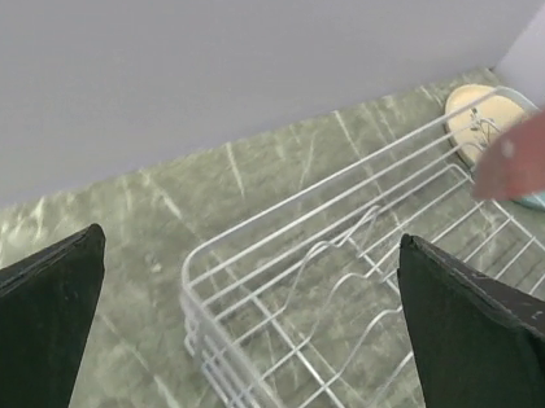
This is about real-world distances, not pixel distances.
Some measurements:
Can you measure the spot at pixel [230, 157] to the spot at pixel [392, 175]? Around 7.0 inches
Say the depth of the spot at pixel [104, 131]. Around 15.4 inches
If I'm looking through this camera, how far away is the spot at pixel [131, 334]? Around 14.0 inches
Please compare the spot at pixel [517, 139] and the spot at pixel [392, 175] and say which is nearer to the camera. The spot at pixel [517, 139]
